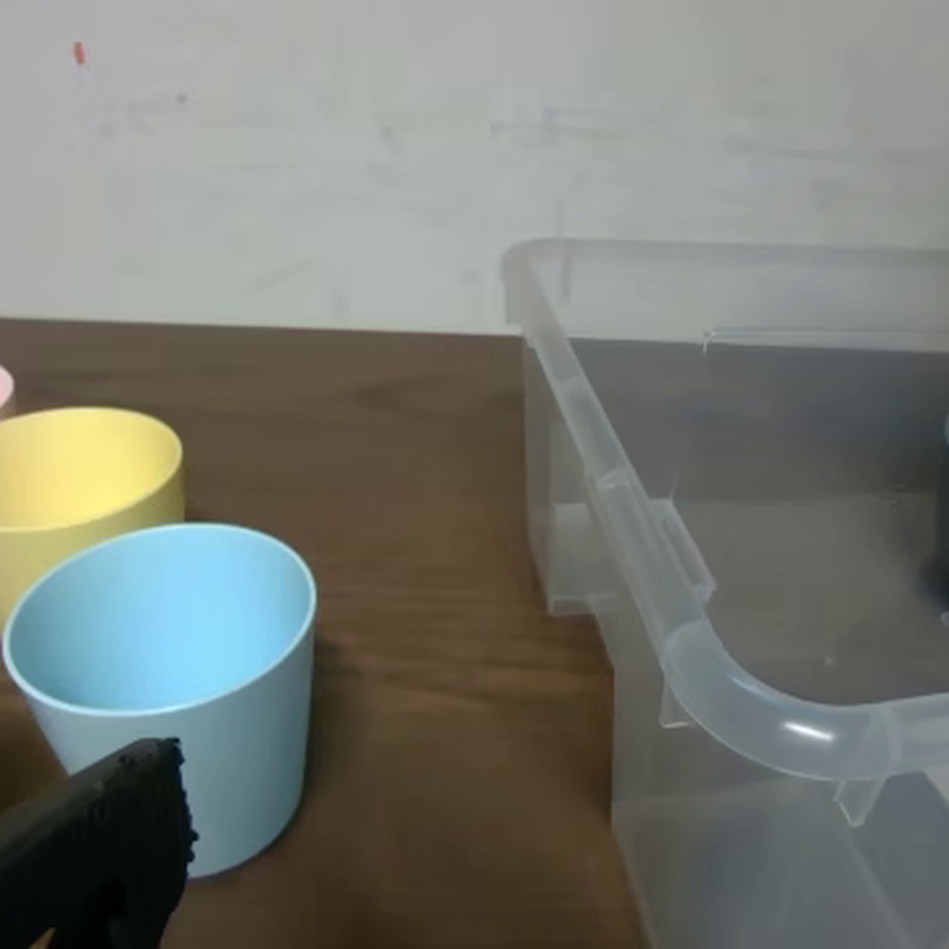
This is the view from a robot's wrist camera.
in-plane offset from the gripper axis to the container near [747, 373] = 8.1 centimeters to the right / 6.6 centimeters down.
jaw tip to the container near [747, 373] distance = 34.1 centimeters.
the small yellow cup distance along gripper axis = 21.0 centimeters.
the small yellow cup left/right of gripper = Left.
